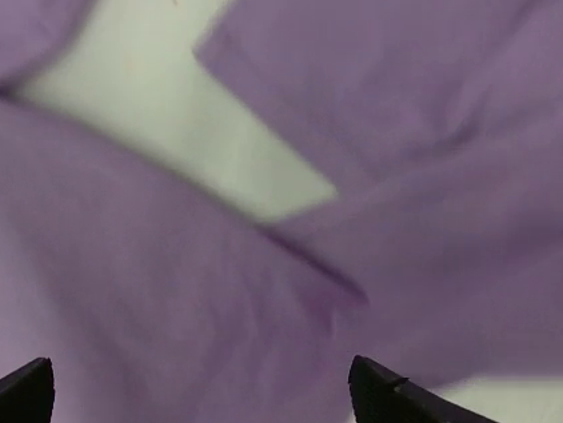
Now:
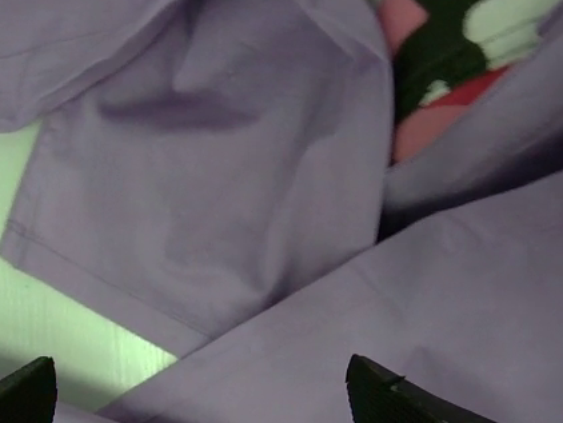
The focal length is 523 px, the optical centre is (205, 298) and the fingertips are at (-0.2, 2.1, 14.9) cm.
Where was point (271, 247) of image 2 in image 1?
[465, 94]
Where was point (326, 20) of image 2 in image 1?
out of view
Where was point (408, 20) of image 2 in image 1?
out of view
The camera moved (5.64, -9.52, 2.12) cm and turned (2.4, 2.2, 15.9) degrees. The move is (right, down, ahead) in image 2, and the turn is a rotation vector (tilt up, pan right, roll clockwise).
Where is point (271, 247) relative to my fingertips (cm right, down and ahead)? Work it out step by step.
In image 1: (465, 94)
Lens distortion: small
Without the rotation = (465, 94) rotated by (-2.4, -2.2, -15.9) degrees = (376, 63)
Disparity in y = 63 - 247 = -184 px
Pixels from centre = 63 - 298 = -235 px
Depth = (focal length · move down - pixels from centre · move ahead) / disparity = (523 · (-9.52) - (-235) · 2.12) / (-184) = (-4978.96 - (-498.2)) / (-184) = -4480.76 / (-184) = 24.4 cm
Right of the camera = (x - centre x) · depth / focal length = (271 - 205) · 24.4 / 523 = 3.1 cm
Down from the camera = (y - centre y) · depth / focal length = (247 - 298) · 24.4 / 523 = -2.4 cm
Offset = (right, down, depth) - fingertips = (3.1, -2.4, 24.4) - (-0.2, 2.1, 14.9) = (3.3, -4.5, 9.5) cm
Between the fingers? no
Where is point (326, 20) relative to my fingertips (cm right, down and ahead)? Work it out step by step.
In image 1: out of view, so can't triangulate
Estimated depth ≈ 19.3 cm
Right of the camera = (x - centre x) · depth / focal length = (326 - 205) · 19.3 / 523 = 4.5 cm
Down from the camera = (y - centre y) · depth / focal length = (20 - 298) · 19.3 / 523 = -10.3 cm
Offset = (right, down, depth) - fingertips = (4.5, -10.3, 19.3) - (-0.2, 2.1, 14.9) = (4.7, -12.4, 4.4) cm
Between the fingers? no
